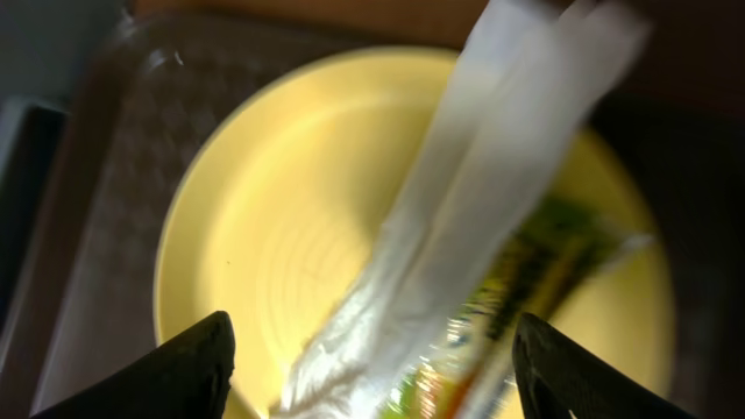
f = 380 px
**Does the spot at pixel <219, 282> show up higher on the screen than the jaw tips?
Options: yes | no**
yes

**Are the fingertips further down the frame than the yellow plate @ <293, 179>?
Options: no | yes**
yes

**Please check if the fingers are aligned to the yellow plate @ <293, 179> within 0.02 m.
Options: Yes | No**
No

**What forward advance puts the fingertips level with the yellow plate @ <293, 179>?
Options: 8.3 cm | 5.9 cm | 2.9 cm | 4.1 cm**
8.3 cm

